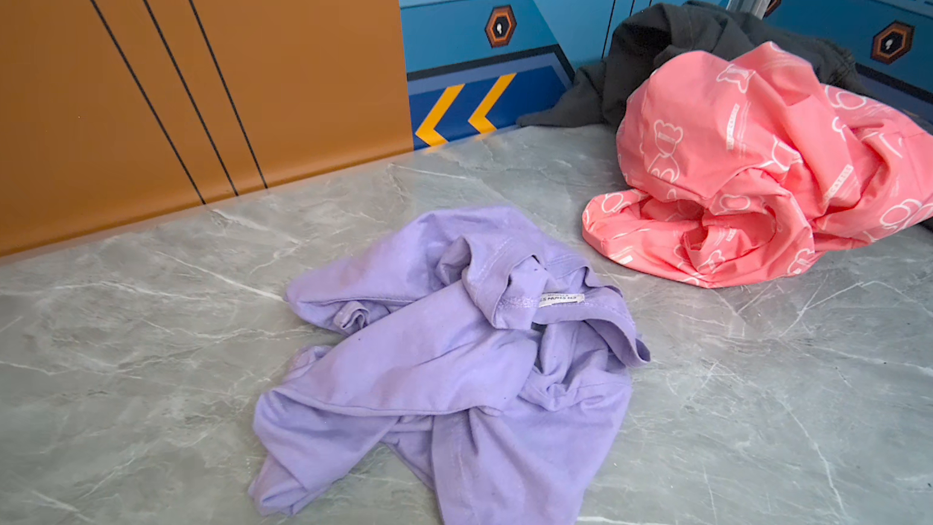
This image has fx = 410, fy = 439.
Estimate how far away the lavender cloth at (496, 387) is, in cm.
30.6
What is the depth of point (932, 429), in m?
0.327
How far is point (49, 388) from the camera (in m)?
0.325
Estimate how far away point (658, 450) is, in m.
0.311
